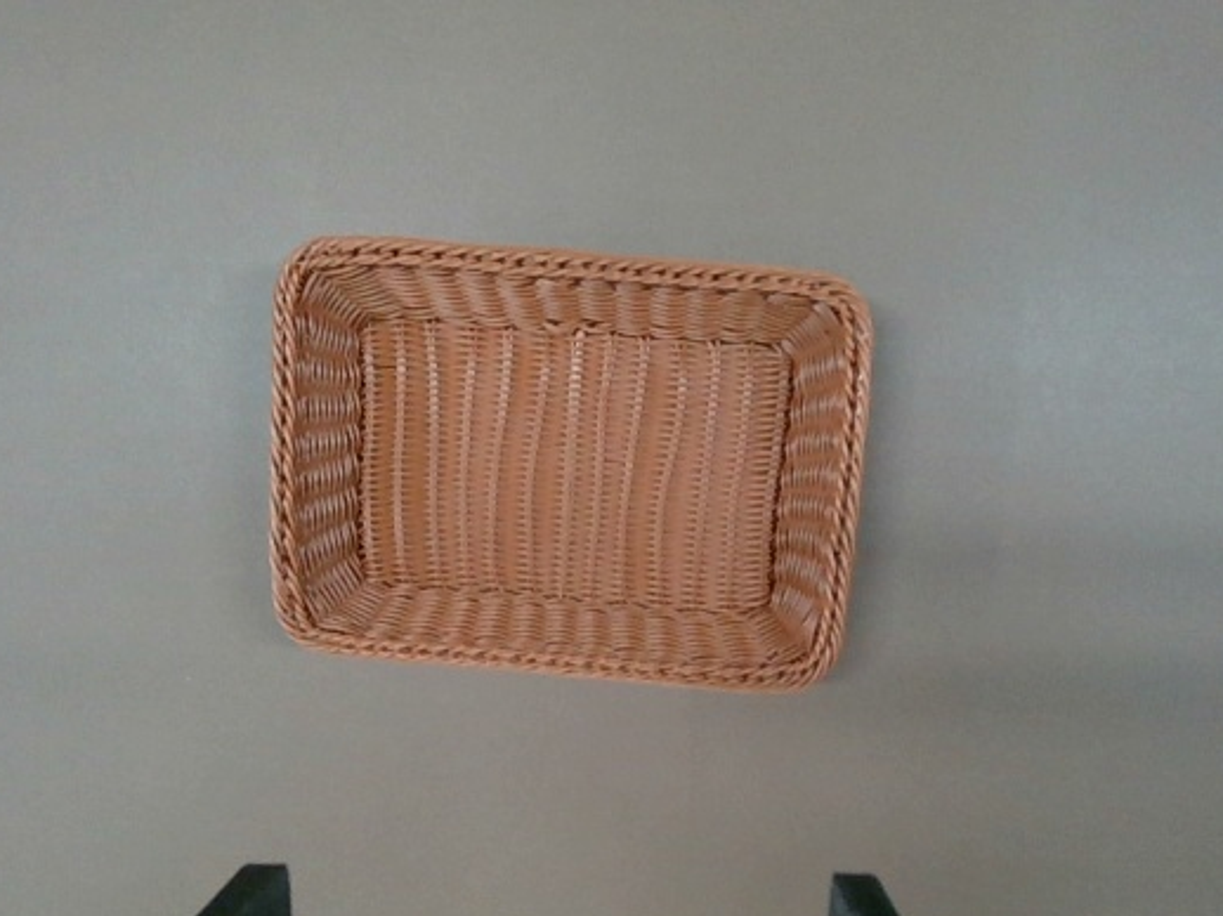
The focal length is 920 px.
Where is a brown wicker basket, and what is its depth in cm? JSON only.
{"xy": [560, 461], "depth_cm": 59.5}
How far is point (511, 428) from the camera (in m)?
0.593
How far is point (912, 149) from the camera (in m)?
0.560
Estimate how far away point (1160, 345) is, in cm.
57.4
